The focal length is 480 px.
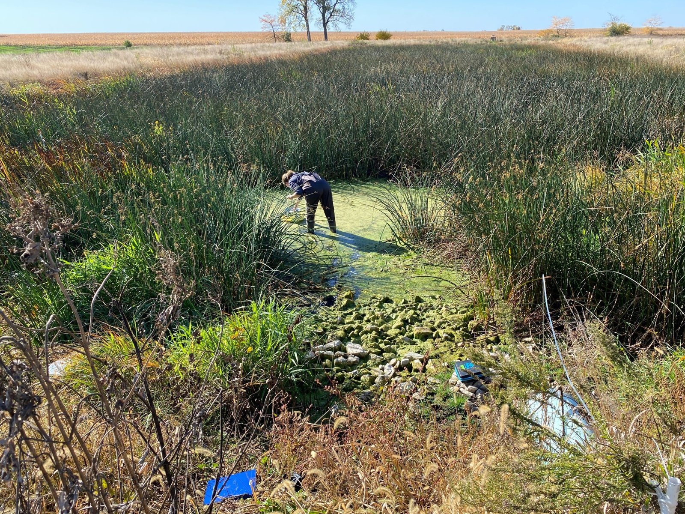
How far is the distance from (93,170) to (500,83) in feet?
25.0

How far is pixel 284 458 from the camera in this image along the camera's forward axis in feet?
6.98

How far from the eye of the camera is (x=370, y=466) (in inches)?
75.2

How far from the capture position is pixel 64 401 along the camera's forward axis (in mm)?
2617

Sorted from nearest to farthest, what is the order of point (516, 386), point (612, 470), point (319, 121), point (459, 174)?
point (612, 470)
point (516, 386)
point (459, 174)
point (319, 121)

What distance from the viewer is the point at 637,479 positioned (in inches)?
47.8

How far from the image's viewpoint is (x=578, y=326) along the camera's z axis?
2.61 meters

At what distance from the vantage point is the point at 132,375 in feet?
8.22

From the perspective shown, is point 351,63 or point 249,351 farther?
point 351,63

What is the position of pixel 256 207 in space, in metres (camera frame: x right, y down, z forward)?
(-0.77, -0.44, 4.32)

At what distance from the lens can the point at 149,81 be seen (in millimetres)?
11641

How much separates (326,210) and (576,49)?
16579 mm

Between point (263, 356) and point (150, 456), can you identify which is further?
point (263, 356)

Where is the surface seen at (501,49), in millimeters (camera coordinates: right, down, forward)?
(6304, -8261, 19250)

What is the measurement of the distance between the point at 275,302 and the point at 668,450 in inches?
103

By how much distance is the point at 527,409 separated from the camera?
159 cm

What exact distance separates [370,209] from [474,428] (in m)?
3.95

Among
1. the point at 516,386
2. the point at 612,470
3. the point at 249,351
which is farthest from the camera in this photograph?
the point at 249,351

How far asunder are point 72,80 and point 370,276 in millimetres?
13663

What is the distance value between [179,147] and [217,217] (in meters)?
2.58

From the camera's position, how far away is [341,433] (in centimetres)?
249

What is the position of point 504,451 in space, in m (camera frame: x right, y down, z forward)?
(0.51, 0.61, 1.53)

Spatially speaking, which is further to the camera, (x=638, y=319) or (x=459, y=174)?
(x=459, y=174)
